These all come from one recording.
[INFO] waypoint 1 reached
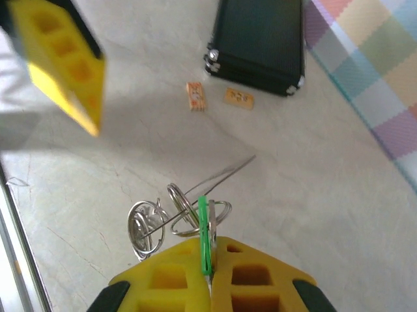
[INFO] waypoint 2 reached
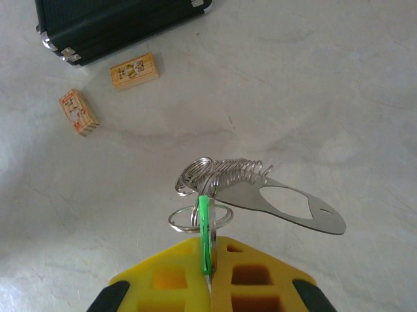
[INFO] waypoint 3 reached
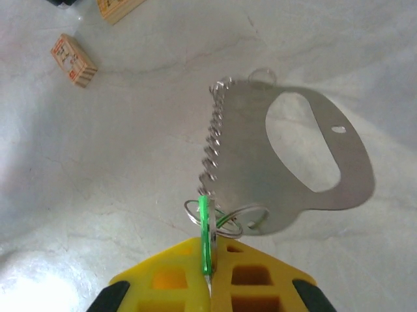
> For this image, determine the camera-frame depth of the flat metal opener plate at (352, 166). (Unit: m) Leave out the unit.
0.183
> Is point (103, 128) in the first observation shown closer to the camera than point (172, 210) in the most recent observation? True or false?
False
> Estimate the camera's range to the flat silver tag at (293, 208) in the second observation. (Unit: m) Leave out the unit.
0.270
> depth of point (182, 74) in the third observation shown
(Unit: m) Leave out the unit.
0.239
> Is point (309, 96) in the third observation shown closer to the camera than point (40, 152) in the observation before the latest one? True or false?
True
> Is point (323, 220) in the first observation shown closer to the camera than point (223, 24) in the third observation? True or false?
False
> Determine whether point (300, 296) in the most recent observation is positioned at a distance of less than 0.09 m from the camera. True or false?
True
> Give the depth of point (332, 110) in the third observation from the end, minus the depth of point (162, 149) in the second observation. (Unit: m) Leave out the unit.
0.289
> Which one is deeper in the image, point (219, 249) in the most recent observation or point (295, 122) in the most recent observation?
point (295, 122) in the most recent observation
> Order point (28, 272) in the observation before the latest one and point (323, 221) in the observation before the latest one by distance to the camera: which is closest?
point (323, 221) in the observation before the latest one
